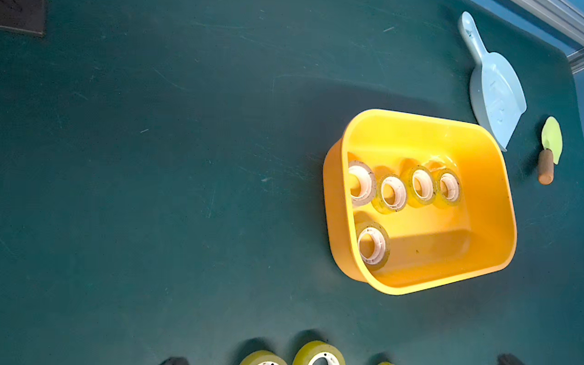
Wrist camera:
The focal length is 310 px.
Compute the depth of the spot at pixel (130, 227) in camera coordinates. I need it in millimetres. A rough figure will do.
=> 259 mm
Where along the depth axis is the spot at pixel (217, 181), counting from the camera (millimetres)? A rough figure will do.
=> 286 mm
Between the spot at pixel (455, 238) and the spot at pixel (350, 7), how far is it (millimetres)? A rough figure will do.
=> 308 mm
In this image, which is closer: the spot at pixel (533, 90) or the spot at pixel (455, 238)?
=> The spot at pixel (455, 238)
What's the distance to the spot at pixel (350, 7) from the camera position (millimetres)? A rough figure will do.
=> 377 mm
